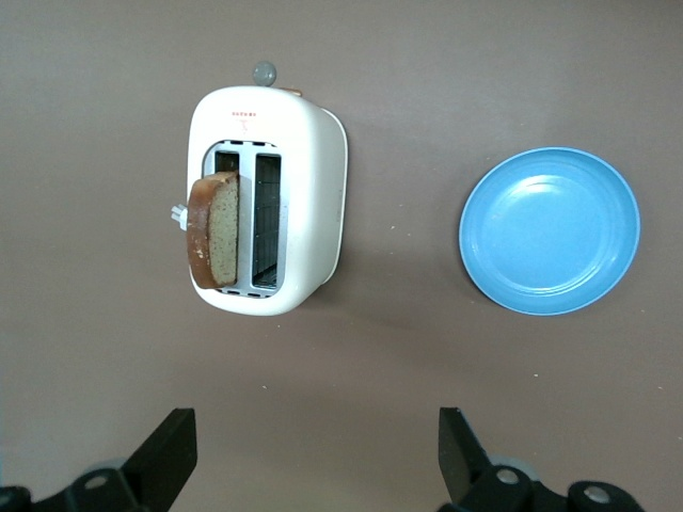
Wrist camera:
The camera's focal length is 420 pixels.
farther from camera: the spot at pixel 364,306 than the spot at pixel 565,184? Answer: yes
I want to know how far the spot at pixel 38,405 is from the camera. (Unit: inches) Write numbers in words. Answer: twenty-eight inches
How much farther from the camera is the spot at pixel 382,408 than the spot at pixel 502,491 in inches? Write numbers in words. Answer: nineteen inches
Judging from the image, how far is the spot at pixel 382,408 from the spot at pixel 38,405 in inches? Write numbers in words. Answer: twenty-three inches
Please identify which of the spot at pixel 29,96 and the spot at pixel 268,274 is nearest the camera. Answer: the spot at pixel 268,274
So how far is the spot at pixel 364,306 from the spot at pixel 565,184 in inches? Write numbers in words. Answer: eleven inches
